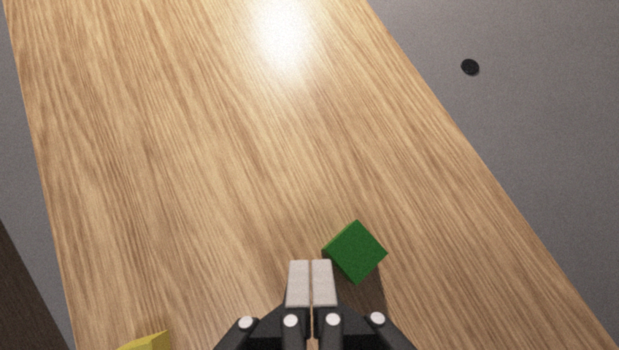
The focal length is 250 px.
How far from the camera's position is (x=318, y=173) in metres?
0.213

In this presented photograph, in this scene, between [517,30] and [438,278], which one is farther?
[517,30]

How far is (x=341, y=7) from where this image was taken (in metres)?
0.271

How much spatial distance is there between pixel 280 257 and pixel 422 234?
114 mm

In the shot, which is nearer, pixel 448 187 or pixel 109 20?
pixel 448 187

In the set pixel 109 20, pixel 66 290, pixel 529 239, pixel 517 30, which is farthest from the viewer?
pixel 517 30

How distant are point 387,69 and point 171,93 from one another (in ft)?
0.673

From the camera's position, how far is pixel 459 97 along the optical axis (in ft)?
0.802

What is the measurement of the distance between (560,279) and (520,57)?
217mm

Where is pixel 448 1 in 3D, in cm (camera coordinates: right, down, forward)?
(15.6, -19.5, 28.2)

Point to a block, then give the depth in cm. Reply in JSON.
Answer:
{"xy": [354, 251], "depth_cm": 16.7}

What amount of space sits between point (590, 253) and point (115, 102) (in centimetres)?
42.1

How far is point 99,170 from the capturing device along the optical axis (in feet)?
0.670

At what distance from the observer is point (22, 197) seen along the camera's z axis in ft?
0.640

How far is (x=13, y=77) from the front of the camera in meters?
0.226

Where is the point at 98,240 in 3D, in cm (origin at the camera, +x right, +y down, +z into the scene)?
(-15.8, 4.9, 18.8)

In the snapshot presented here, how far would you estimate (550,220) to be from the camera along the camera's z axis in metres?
0.212

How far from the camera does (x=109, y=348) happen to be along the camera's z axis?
16.9 centimetres

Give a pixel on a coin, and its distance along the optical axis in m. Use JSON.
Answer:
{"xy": [469, 66], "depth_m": 0.254}
